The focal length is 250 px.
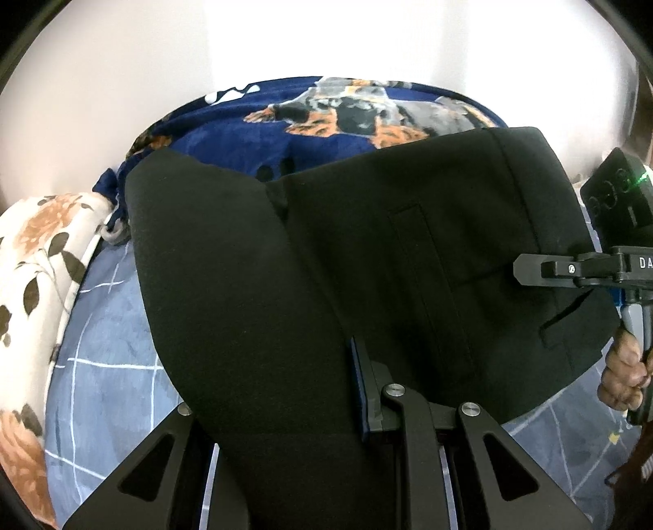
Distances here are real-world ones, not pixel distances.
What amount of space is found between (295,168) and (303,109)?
9.3 cm

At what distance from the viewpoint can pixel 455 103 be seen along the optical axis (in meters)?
0.32

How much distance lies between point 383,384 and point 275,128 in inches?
11.48

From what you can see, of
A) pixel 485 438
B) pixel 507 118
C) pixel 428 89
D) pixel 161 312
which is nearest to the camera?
pixel 485 438

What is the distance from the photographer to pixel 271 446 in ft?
0.20

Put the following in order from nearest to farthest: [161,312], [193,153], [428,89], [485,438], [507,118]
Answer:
[485,438] → [161,312] → [193,153] → [428,89] → [507,118]

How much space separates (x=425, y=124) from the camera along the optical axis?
280 mm

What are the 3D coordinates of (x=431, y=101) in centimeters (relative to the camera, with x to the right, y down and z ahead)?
(17.1, -28.8, 31.4)

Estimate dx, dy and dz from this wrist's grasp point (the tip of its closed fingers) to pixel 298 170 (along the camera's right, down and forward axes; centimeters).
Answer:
(-3.1, -15.2, 13.2)

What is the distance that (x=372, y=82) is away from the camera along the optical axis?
320 millimetres

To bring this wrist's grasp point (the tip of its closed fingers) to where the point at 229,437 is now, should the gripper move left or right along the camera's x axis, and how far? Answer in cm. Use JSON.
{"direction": "left", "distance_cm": 3.0}

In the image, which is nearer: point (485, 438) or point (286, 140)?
point (485, 438)

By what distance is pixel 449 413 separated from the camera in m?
0.07

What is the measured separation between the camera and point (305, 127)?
0.862 ft

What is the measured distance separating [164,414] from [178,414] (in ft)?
0.49

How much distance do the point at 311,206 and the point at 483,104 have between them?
555 millimetres

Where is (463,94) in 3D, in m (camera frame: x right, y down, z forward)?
(0.291, -0.385, 0.371)

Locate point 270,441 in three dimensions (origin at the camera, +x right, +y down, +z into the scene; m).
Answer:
(-0.017, 0.051, 0.064)

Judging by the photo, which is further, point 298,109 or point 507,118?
point 507,118

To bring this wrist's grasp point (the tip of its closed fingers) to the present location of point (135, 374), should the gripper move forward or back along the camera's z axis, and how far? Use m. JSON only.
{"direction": "forward", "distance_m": 0.046}

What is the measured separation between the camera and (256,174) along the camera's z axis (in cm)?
25.9

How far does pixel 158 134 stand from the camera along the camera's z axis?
289 mm

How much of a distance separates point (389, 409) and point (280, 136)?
287 mm

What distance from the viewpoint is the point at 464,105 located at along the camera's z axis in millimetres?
321

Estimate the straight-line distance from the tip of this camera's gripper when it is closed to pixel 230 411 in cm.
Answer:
7.1

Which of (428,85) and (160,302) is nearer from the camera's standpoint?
(160,302)

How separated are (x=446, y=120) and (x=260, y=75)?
0.30m
